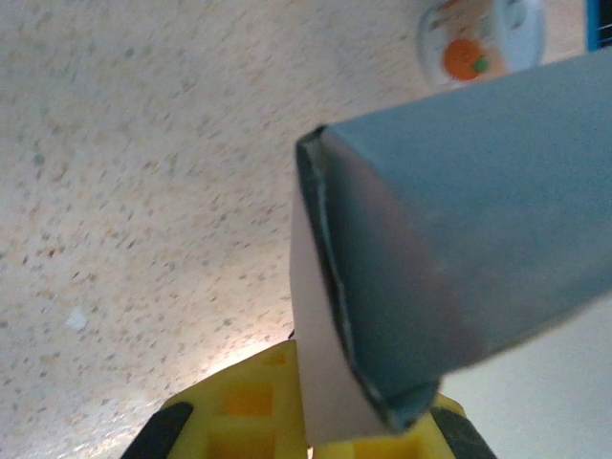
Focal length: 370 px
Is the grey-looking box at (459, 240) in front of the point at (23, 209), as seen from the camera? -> Yes.
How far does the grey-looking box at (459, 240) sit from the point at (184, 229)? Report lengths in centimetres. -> 16.9 cm.
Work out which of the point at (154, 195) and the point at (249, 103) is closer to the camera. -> The point at (154, 195).
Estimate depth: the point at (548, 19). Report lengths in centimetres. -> 43.3 cm.
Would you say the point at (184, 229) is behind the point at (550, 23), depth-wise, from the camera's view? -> No.
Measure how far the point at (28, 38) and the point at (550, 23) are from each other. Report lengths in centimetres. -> 52.2 cm.
